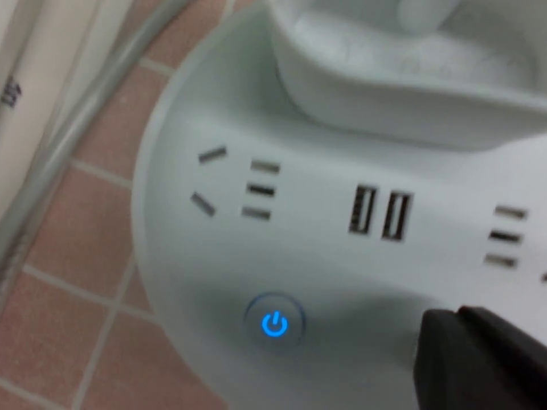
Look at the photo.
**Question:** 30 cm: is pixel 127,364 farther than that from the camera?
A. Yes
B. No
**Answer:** B

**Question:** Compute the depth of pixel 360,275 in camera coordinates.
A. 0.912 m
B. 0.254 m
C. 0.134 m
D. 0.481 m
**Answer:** C

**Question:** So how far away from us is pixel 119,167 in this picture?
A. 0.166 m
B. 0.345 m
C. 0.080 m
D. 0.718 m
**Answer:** A

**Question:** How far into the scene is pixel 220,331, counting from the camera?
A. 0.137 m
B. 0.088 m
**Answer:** A

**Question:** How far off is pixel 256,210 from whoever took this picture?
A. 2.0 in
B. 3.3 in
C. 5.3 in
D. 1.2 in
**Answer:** C

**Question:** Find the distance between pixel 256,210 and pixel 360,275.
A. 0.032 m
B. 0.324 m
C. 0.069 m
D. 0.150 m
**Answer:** A

